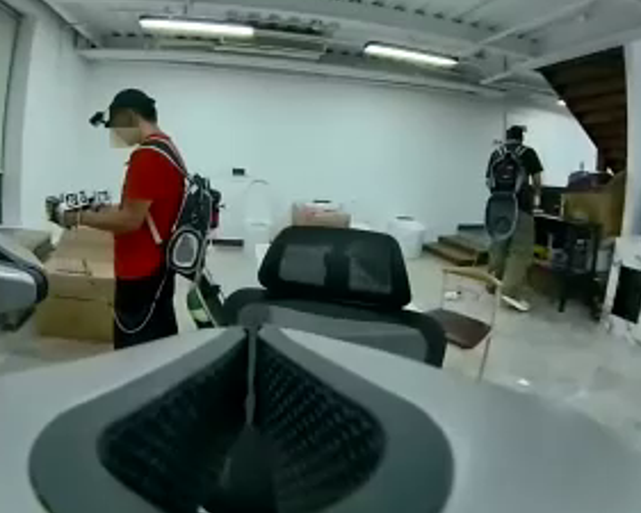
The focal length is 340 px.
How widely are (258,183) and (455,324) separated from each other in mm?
3335

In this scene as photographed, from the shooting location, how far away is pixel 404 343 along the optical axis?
0.837 m

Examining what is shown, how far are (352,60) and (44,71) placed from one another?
12.839 feet

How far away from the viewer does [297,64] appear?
12.974ft

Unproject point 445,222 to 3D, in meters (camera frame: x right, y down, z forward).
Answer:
(2.032, -0.491, 5.547)

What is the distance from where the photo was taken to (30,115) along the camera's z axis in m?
2.447

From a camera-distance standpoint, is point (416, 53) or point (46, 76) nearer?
point (46, 76)

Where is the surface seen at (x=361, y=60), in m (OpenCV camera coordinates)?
(0.653, -2.672, 4.271)

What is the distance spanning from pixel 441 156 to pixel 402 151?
2.278ft

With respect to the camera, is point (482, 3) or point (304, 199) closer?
point (482, 3)

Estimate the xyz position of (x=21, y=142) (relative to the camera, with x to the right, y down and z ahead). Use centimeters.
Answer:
(-284.1, -92.6, 240.2)

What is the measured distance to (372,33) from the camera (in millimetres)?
3585

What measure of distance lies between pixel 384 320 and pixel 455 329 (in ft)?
4.162

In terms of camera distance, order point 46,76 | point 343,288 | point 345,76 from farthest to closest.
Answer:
point 345,76 → point 46,76 → point 343,288

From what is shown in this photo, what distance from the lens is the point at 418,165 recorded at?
513.2cm

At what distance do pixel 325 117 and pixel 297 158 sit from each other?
0.710 metres

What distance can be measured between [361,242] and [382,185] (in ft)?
14.439

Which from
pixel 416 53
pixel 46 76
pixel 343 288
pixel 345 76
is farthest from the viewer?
pixel 345 76

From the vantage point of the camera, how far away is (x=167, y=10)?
2765mm

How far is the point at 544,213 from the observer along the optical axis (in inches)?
147.85

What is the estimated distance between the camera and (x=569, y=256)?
3.464m

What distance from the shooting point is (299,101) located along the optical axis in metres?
4.400
